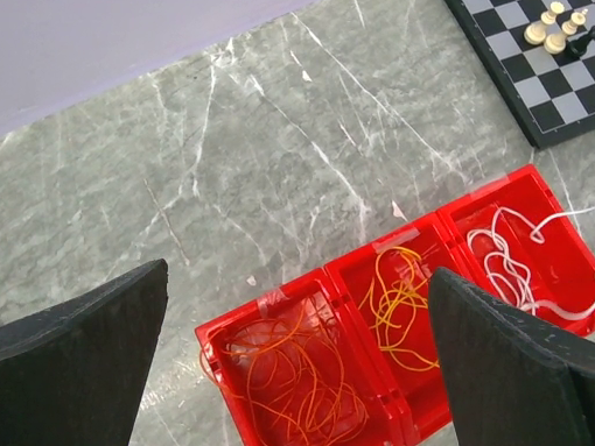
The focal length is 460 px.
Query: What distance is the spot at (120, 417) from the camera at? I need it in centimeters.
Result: Roughly 11.7 centimeters.
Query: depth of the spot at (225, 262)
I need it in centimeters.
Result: Roughly 47.5 centimeters.
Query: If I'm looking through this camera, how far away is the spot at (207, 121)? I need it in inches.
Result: Its depth is about 20.4 inches.
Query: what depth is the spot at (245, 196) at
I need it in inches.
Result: The spot at (245, 196) sits about 19.6 inches away.
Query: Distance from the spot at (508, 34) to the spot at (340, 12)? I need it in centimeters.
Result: Somewhere around 21.6 centimeters.
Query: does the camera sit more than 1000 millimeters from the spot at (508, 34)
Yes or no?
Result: No
